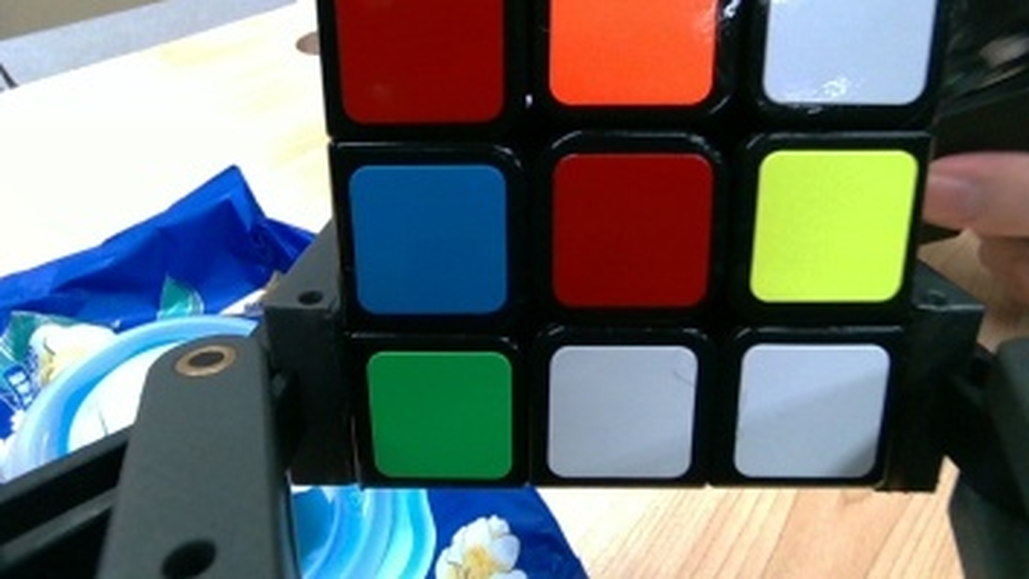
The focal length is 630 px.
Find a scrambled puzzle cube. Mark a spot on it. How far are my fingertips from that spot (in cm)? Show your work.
Where the fingertips would meet: at (579, 265), depth ≈ 11.2 cm
Scrambled puzzle cube: at (626, 193), depth ≈ 6.8 cm
Forward = object depth - fingertip depth = 6.8 - 11.2 = -4.4 cm
Right of the fingertips ≈ 0.1 cm
Down from the fingertips ≈ -1.0 cm
Straight-line distance = sqrt(forward^2 + right^2 + down^2) = sqrt((-4.4)^2 + 0.1^2 + (-1.0)^2) = 4.5 cm
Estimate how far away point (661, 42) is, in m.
0.064
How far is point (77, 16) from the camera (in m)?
1.318
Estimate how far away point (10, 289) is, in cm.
20.8
